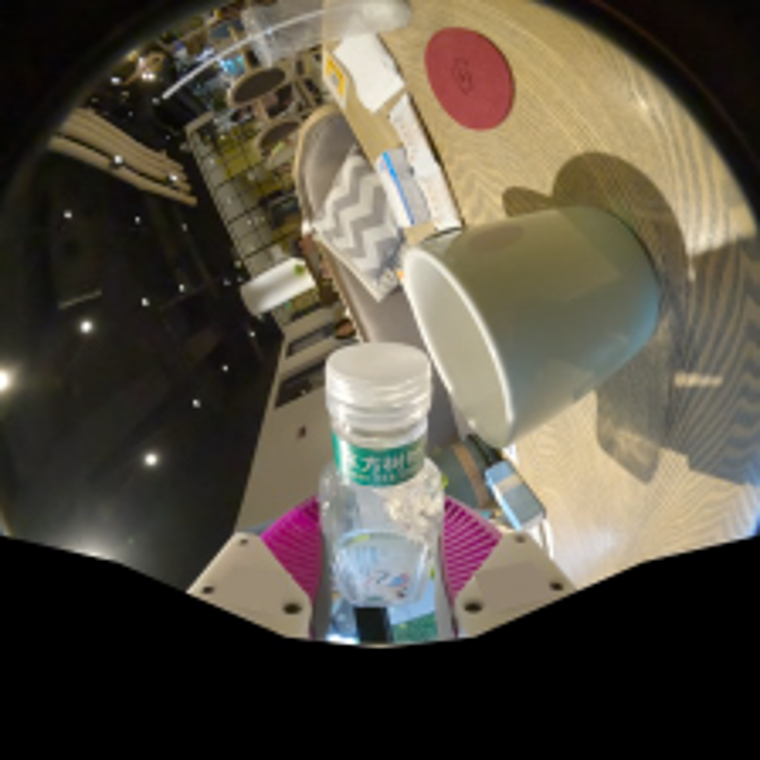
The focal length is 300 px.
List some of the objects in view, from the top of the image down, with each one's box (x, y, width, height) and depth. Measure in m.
gray chair: [295, 105, 163, 343]; 0.759 m
chevron patterned cushion: [312, 146, 92, 156]; 0.955 m
white cup: [404, 207, 258, 241]; 0.075 m

